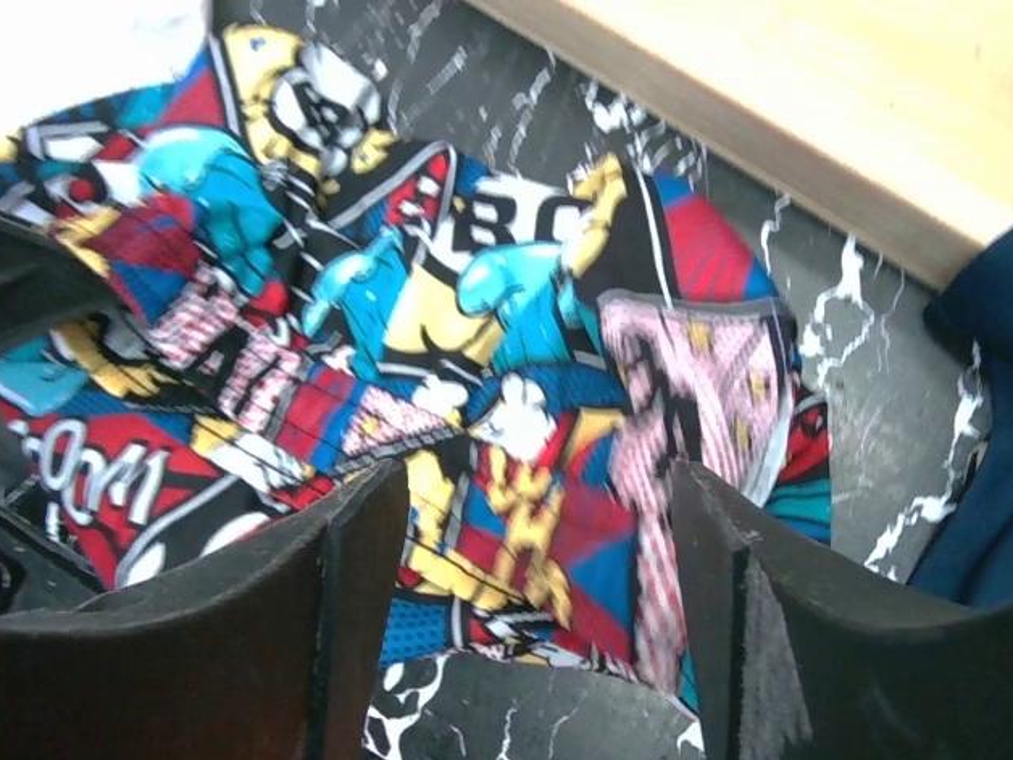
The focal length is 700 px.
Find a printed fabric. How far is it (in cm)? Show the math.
Position in the image: (423, 310)
Edges: (110, 284), (828, 484)
Span in pixels = sqrt((828 - 110)^2 + (484 - 284)^2) = 745 px
Actual span: about 29.9 cm
Distance = focal length * actual span / span in pixels = 700 * 29.9 / 745 = 28.1 cm
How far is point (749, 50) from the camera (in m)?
0.317
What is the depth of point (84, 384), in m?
0.338
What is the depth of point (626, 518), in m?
0.230
